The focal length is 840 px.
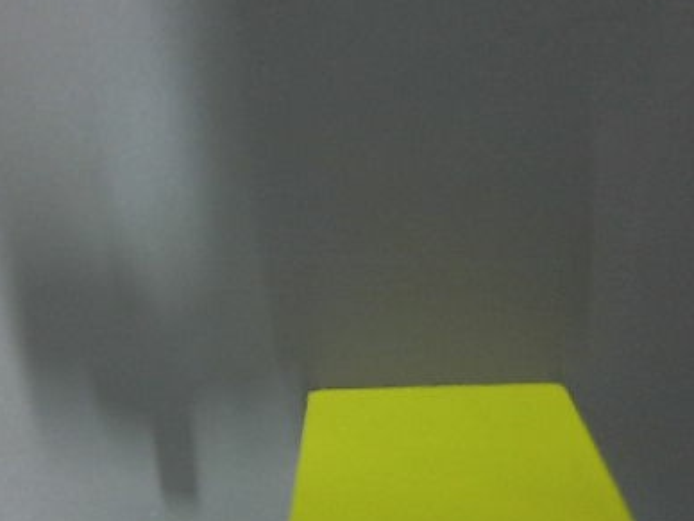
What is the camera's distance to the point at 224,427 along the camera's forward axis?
180 millimetres

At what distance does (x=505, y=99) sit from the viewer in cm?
15.4

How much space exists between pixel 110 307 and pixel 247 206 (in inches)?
1.44

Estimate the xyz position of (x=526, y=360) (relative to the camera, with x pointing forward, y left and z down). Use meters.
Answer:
(0.172, -0.037, 0.020)

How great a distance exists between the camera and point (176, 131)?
0.158m

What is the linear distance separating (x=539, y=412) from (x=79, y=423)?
97mm

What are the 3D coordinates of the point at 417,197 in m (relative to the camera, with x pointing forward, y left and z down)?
(0.161, -0.014, -0.012)

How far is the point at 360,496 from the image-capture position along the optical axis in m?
0.135

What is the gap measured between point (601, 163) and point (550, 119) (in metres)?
0.013

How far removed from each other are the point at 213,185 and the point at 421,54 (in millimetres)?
46

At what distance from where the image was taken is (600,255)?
0.536ft

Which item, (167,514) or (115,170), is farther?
(167,514)

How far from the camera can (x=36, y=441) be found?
0.599 ft

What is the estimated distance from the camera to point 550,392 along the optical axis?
0.167 meters

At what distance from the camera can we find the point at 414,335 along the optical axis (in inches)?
6.72

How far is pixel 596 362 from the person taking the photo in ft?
0.560

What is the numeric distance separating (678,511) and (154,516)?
0.376 feet

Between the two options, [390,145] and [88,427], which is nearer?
[390,145]

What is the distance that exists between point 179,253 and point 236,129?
0.028 metres

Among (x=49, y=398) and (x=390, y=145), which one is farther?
(x=49, y=398)

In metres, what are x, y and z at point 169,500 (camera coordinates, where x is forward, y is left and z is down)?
(0.187, 0.040, 0.054)
